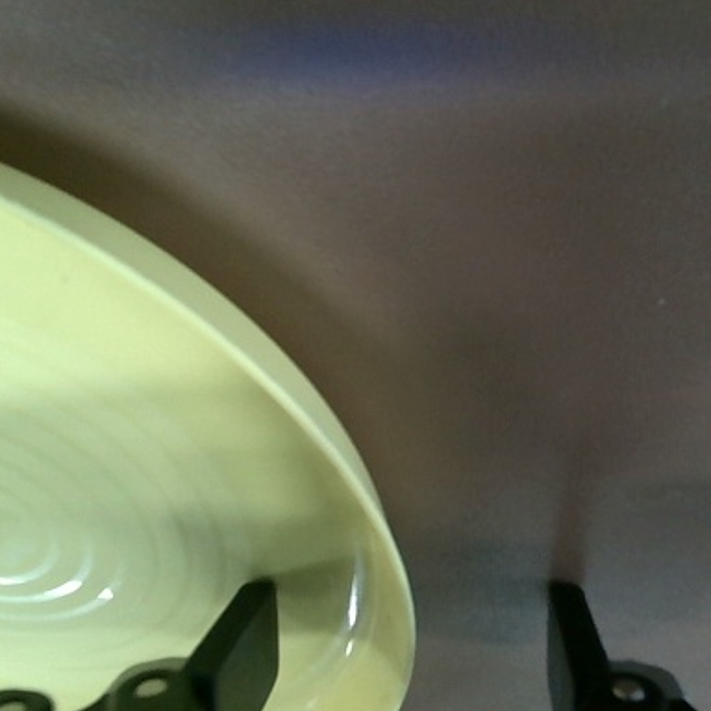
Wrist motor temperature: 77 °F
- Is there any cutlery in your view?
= No, there is no cutlery in view.
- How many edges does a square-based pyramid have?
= Eight edges
- From the wrist camera view, how far is the yellow plate located at x=89, y=523 from the fingertips, in centimetres? Round it. Number only.
= 7
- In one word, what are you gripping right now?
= Nothing
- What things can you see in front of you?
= A round pale yellow-green dish, two black gripper fingers, a greyish-brown surface
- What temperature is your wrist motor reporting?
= 77 °F
